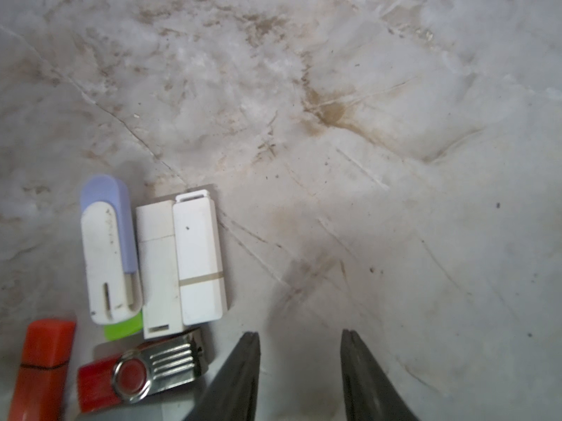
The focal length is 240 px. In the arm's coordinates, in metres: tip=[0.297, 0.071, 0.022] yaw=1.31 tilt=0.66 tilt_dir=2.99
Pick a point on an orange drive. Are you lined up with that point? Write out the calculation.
Orange drive: at (42, 364)
Spot straight below the gripper: (305, 334)
Error right in the picture ≈ -0.119 m
Error up in the picture ≈ -0.013 m
Picture right, in the arm's axes = (cos(yaw), sin(yaw)) = (cos(1.31), sin(1.31)) = (0.258, 0.966)
Picture up, in the arm's axes = (-sin(yaw), cos(yaw)) = (-0.966, 0.258)
Move = error right × picture right + error up × picture up = -0.119 × (0.258, 0.966) + (-0.013) × (-0.966, 0.258) = (-0.018, -0.118) m
Target = tip + move = (0.297, 0.071) + (-0.018, -0.118) = (0.279, -0.047) m
Length of the move = √((-0.018)² + (-0.118)²) = 0.119 m
Lined up (within 0.02 m)? 0.119 ≥ 0.02, so no
